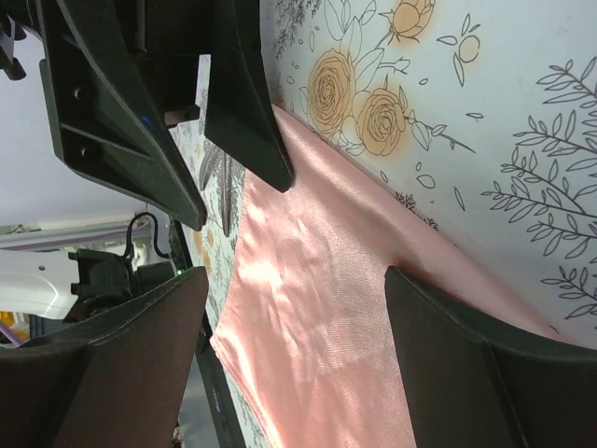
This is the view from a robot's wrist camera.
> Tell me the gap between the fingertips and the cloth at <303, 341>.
9.0 centimetres
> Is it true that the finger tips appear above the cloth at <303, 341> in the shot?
yes
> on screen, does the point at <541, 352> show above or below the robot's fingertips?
below
